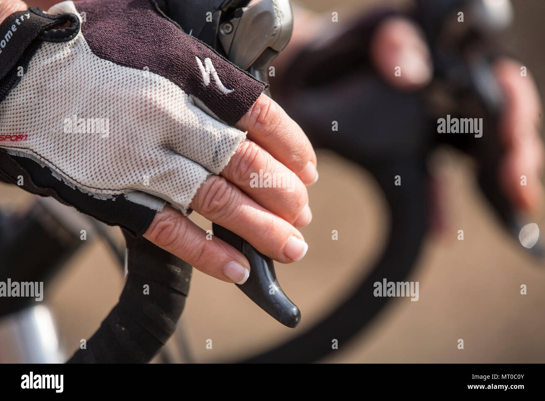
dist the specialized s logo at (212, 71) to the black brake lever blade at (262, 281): 3.5 inches
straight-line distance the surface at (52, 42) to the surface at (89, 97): 1.1 inches
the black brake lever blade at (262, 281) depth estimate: 12.4 inches
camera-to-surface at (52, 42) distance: 12.0 inches
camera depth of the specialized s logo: 12.0 inches
